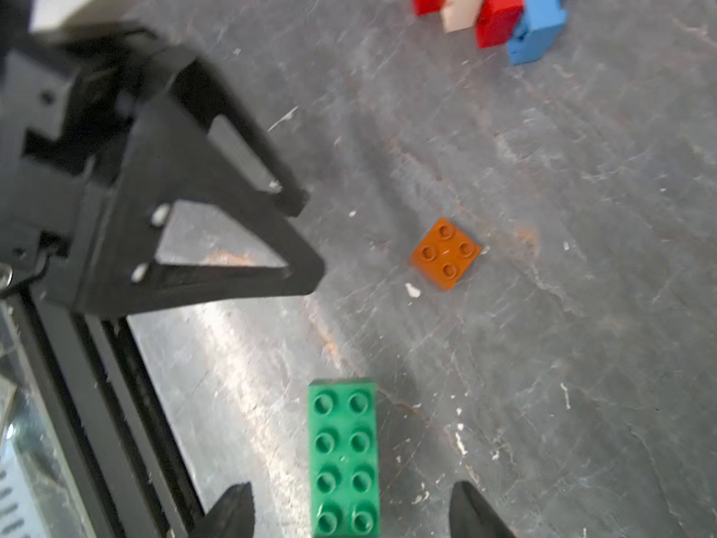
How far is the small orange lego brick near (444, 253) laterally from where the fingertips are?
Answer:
0.06 m right
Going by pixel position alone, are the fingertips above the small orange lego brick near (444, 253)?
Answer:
no
